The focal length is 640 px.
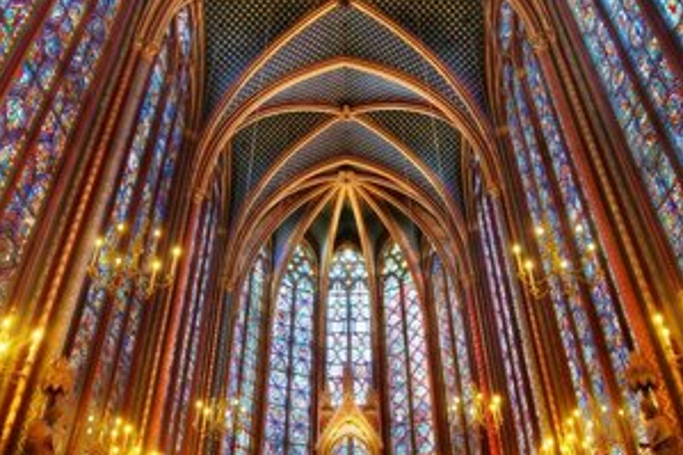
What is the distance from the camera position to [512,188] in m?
17.0

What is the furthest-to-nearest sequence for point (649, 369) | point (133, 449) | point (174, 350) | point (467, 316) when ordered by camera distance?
1. point (467, 316)
2. point (174, 350)
3. point (133, 449)
4. point (649, 369)

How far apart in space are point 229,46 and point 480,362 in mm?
12126

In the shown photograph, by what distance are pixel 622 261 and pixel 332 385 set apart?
1593 centimetres

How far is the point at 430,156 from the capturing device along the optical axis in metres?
23.4

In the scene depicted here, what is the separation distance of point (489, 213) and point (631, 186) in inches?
381

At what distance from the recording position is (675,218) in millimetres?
9989

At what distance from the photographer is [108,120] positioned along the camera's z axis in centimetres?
1202

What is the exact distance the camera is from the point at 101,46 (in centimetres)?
1272

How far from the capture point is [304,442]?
23.4 m

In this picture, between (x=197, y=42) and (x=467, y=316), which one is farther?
(x=467, y=316)

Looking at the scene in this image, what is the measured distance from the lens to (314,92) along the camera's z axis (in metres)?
21.7

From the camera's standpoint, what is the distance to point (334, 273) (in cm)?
2791

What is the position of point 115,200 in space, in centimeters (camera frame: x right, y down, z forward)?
(-465, -60, 1329)

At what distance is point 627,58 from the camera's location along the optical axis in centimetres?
1100

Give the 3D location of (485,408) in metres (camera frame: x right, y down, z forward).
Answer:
(4.09, 5.06, 18.62)

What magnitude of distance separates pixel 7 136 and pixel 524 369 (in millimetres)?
13113

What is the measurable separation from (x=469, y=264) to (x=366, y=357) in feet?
21.2

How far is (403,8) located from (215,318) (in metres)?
11.3

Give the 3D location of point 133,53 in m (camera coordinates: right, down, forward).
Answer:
(-4.35, -3.66, 13.31)

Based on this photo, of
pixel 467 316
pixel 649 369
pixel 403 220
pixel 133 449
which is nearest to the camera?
pixel 649 369

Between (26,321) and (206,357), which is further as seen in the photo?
(206,357)
